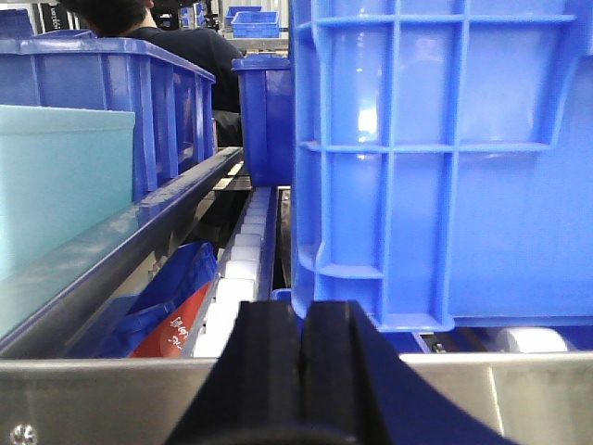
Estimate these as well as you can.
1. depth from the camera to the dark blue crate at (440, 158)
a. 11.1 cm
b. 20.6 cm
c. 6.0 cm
b
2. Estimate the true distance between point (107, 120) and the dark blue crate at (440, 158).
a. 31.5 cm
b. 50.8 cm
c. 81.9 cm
a
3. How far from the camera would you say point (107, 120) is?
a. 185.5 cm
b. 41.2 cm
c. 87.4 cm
b
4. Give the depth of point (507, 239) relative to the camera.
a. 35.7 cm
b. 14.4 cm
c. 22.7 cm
c
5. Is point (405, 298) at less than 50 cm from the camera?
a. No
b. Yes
b
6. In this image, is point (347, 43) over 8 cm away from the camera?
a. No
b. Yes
b
